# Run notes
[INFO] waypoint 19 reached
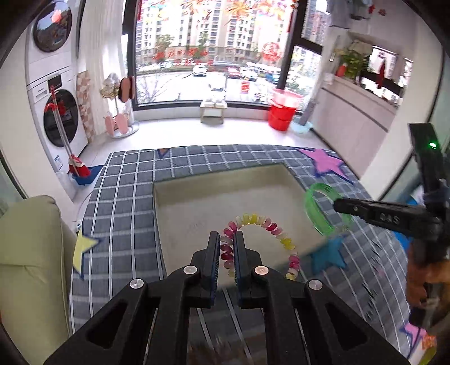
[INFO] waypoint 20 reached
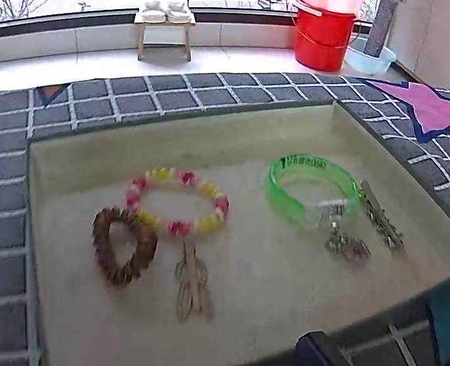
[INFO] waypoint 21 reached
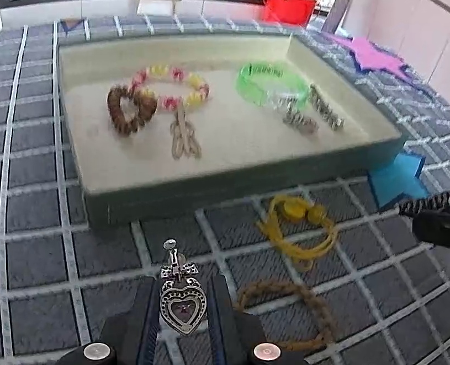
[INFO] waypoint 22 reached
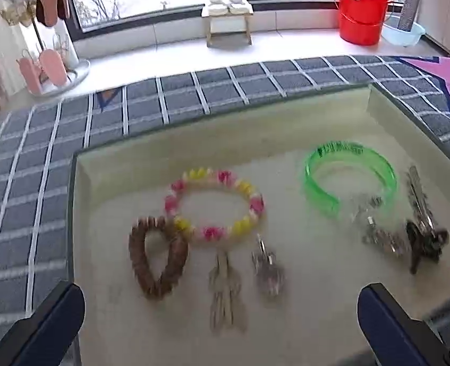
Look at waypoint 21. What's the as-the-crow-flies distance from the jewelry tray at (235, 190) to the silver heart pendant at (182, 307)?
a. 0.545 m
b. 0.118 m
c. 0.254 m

b

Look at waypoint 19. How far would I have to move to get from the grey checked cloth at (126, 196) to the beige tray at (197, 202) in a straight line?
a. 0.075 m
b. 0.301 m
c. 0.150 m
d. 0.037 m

c

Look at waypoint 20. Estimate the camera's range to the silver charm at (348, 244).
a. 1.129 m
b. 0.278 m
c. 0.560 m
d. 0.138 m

b

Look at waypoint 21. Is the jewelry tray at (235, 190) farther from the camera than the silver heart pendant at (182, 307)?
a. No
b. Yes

b

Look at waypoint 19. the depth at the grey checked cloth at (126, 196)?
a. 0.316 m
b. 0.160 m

a

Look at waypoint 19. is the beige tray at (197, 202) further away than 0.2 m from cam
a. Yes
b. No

a

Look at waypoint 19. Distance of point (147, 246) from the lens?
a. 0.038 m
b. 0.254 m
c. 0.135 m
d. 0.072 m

b

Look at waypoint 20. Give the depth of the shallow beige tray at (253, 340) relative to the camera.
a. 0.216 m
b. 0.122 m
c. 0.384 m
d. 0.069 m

a

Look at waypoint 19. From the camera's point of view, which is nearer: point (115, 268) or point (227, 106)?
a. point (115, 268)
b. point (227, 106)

a

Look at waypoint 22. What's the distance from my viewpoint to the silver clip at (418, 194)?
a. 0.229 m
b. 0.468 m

a

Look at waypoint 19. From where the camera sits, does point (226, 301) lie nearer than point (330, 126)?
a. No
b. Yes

b

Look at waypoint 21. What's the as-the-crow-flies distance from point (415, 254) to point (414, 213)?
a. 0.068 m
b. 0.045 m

a

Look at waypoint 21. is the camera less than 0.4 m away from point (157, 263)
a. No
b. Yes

b

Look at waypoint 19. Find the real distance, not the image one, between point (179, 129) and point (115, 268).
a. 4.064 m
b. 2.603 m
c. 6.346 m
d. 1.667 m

d

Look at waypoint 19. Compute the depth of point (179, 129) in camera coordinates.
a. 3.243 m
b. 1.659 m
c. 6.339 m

b

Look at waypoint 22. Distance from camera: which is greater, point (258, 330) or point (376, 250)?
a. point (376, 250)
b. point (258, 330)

a

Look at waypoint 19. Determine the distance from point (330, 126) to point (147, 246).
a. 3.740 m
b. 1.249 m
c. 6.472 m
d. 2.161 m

d

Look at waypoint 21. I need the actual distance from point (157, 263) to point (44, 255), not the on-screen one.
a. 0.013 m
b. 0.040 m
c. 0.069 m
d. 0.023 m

c

